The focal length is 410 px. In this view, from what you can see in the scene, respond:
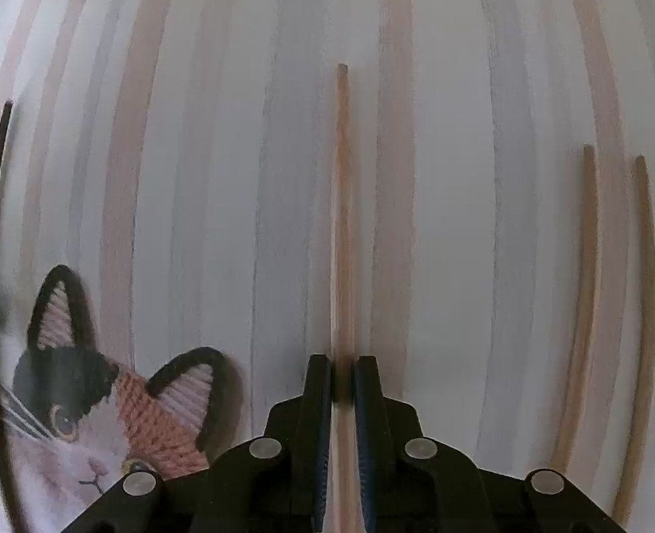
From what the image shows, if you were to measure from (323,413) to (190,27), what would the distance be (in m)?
0.142

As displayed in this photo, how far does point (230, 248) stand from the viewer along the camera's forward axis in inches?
5.17

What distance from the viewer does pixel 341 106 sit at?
0.424ft

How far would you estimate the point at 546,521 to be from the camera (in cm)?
5.1

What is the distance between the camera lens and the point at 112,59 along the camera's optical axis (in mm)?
133

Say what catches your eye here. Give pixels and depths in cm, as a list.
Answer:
- pastel striped tablecloth [477, 79]: 12.9 cm
- knitted calico cat-face mat [113, 410]: 13.2 cm

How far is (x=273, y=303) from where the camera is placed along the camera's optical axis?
0.131 m

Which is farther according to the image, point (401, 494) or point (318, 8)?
point (318, 8)

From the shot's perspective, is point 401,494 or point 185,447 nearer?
point 401,494

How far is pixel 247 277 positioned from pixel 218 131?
0.167 ft

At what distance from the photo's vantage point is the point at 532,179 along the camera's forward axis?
0.128m

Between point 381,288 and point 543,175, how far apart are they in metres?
0.071

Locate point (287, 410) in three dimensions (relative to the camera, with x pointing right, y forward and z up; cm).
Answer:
(-1.0, 9.4, -3.4)

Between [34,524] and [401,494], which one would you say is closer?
[401,494]

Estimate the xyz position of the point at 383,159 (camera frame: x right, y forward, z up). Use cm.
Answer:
(1.8, 13.0, 3.5)

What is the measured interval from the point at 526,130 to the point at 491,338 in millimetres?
75

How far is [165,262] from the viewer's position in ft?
0.432

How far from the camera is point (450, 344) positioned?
0.129m
